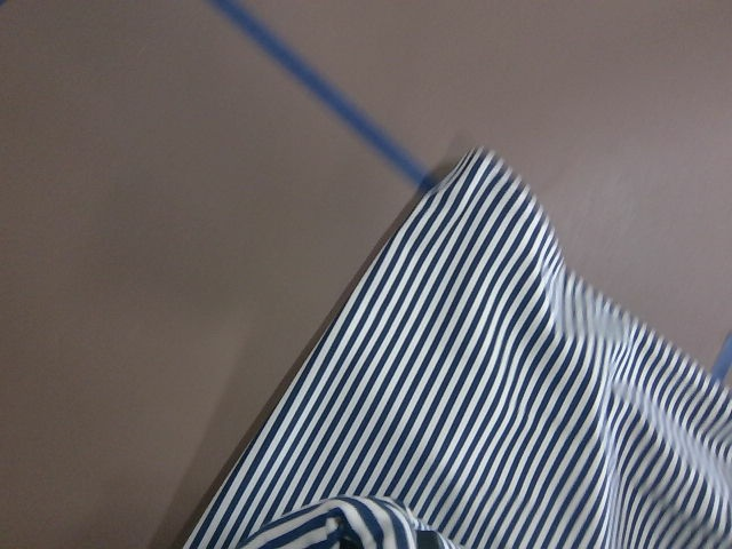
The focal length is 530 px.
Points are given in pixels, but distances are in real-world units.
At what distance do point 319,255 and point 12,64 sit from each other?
0.538 feet

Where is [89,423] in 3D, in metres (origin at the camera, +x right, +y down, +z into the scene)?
(-0.124, 0.066, 0.239)

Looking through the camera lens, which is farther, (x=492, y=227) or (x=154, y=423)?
(x=492, y=227)

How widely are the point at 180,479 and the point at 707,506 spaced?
0.285 meters

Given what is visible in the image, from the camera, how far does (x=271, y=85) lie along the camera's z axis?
270 millimetres

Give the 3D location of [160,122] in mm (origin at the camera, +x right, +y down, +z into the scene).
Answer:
(-99, -74, 256)

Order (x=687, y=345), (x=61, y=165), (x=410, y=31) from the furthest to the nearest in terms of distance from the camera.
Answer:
(x=687, y=345), (x=410, y=31), (x=61, y=165)

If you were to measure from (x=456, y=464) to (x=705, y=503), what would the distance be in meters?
0.151

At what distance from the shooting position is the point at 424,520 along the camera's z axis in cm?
26.9

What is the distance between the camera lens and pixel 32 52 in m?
0.245

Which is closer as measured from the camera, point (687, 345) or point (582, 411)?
point (582, 411)

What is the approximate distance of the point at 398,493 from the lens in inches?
10.49

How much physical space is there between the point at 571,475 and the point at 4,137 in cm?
32.3

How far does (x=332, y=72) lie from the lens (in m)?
0.279

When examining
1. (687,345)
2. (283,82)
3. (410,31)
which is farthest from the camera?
(687,345)

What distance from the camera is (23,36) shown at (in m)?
0.245

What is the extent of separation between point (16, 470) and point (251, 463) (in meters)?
0.100

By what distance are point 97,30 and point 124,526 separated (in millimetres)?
231

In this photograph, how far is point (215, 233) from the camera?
0.845 ft

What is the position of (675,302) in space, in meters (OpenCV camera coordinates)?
(0.185, 0.015, 0.318)

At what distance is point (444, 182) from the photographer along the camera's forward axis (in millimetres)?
287

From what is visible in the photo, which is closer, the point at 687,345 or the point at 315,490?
the point at 315,490

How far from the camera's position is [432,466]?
0.884 ft
